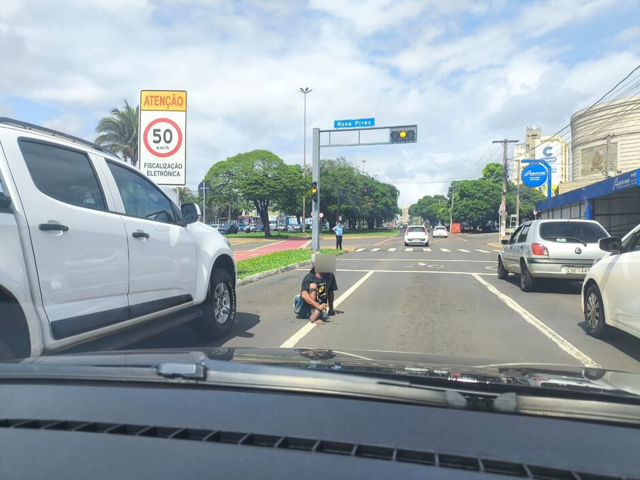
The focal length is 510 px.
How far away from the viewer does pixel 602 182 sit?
25625 mm

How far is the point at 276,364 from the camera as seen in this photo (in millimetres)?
2721

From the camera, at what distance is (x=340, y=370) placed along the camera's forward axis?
2545 mm

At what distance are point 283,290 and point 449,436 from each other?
10.1m

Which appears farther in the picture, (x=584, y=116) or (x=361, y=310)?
(x=584, y=116)

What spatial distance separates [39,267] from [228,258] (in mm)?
3483

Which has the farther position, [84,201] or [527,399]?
[84,201]

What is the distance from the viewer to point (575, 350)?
20.1 feet

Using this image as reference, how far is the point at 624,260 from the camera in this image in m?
6.07

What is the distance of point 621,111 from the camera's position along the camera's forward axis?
43.4 meters

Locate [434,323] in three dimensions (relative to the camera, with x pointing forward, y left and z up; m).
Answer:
(7.72, -1.73, -1.26)

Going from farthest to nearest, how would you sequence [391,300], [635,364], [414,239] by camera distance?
1. [414,239]
2. [391,300]
3. [635,364]

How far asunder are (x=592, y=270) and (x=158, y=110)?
877 cm

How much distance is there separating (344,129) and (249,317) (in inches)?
688

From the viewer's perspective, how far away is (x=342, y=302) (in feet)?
31.9

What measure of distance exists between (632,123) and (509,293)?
40.1 m

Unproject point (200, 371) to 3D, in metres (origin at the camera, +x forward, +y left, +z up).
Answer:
(2.38, 0.55, -0.61)

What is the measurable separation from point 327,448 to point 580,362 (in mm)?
4752

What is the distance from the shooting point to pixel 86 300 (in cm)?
398

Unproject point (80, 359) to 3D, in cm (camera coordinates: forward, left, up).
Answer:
(291, 136, -68)

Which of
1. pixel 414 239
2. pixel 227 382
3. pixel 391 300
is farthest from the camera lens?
pixel 414 239

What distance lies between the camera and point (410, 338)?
6.68 m

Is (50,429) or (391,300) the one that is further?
(391,300)
